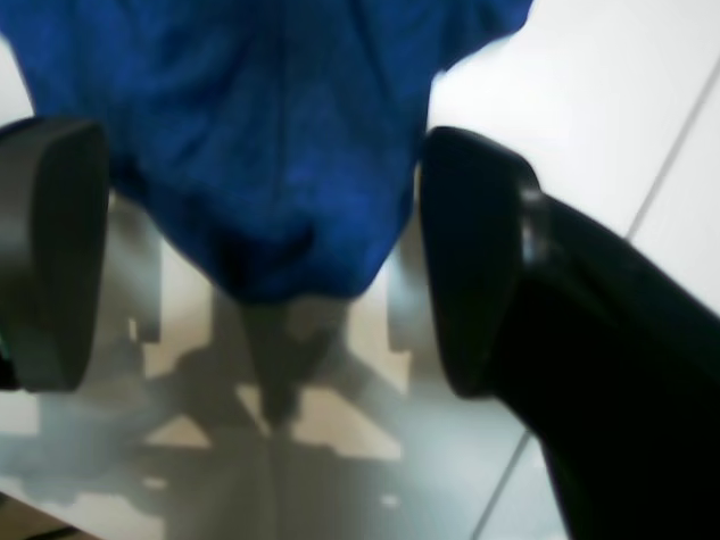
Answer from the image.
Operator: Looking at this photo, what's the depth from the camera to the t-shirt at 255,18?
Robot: 13.1 centimeters
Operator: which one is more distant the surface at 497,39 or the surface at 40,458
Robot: the surface at 40,458
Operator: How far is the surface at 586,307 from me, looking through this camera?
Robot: 7.5 centimeters
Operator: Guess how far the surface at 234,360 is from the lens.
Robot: 16.8 centimeters
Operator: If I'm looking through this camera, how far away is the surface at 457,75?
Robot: 14.9 centimeters
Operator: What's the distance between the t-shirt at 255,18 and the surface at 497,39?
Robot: 5.3 centimeters
